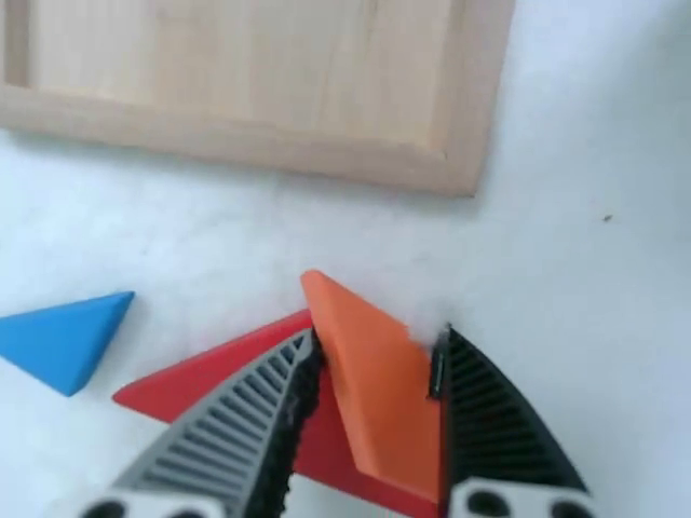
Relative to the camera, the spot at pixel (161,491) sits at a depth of 78 mm.
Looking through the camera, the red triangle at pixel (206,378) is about 130 mm away.
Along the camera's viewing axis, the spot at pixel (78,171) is 124 mm out.
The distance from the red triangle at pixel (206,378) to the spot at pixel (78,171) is 62 mm.
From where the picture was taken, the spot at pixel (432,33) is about 108 mm away.
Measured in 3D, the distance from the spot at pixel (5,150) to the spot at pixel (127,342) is 58 mm.
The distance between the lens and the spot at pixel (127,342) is 134 mm.
